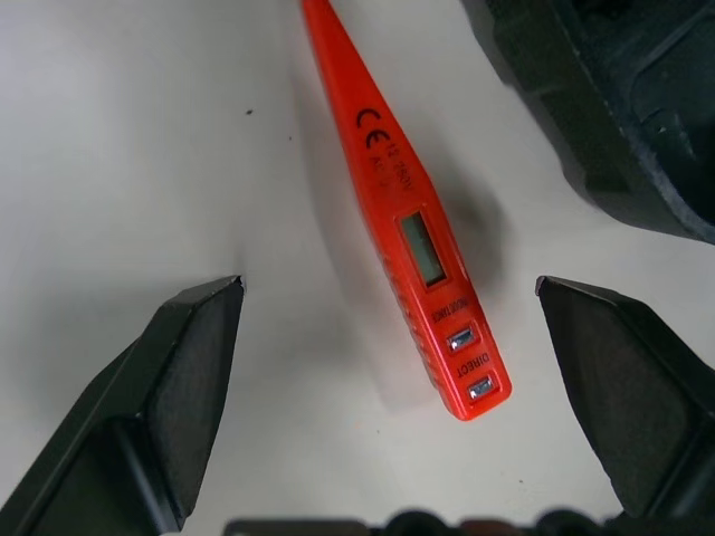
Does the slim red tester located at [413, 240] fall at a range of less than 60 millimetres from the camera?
no

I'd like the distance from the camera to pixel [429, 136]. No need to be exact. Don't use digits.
one hundred six millimetres

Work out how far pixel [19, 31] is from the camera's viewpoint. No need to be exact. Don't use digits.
eighty-five millimetres

